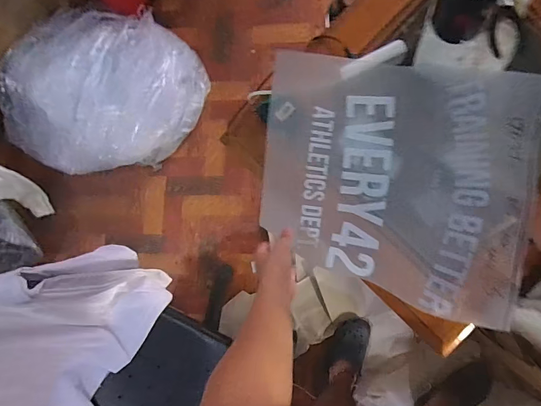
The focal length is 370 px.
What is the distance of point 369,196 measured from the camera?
0.67 meters

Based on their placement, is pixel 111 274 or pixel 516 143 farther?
pixel 111 274

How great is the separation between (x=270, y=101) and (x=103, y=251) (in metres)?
0.41

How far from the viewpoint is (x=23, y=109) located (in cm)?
148.8

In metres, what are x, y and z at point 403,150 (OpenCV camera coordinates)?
(0.242, -0.092, 0.653)

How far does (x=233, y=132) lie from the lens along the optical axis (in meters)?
0.75

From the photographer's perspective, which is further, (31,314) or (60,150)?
(60,150)

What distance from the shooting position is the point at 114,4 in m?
1.54

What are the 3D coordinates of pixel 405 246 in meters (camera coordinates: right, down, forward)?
(0.247, 0.079, 0.635)

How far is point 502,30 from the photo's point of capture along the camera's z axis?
0.56m

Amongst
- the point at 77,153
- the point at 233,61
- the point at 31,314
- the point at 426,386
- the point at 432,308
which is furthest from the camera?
the point at 233,61

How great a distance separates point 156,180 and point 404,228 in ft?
3.45

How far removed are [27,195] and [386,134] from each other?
1.38m

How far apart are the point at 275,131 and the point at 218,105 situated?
0.81 m

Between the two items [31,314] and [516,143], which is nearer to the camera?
[516,143]

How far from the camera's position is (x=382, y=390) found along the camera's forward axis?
1.10 meters

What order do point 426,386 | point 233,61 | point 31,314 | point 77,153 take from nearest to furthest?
point 31,314
point 426,386
point 77,153
point 233,61

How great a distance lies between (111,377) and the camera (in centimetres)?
80.4

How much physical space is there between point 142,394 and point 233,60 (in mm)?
1173

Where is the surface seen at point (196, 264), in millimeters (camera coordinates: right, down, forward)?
(-259, 234, 1375)

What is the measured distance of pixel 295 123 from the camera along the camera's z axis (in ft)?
2.25

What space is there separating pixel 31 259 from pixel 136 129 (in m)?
0.58

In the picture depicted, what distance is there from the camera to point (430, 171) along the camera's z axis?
634 millimetres
